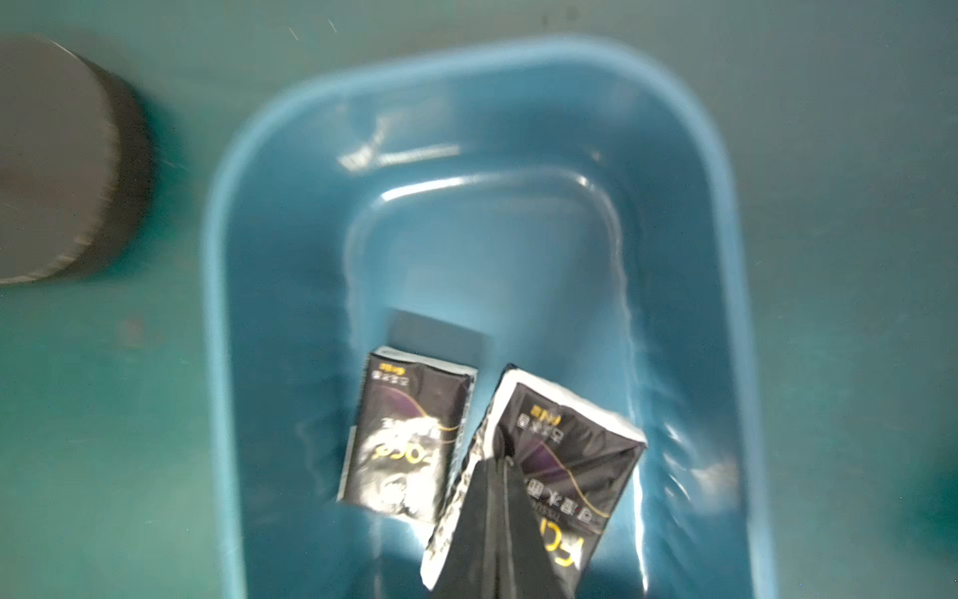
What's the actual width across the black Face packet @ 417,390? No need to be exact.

4 centimeters.

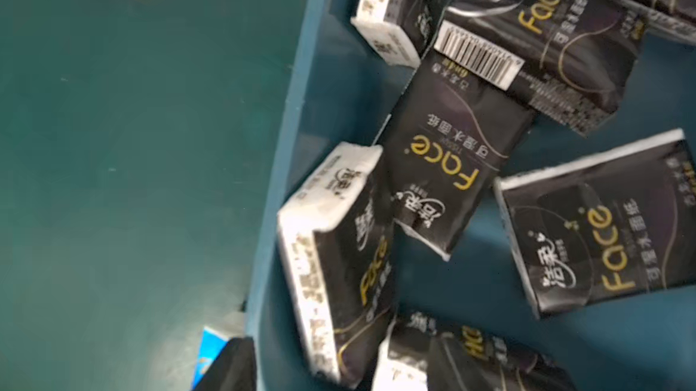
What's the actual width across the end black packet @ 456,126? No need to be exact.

4 centimeters.

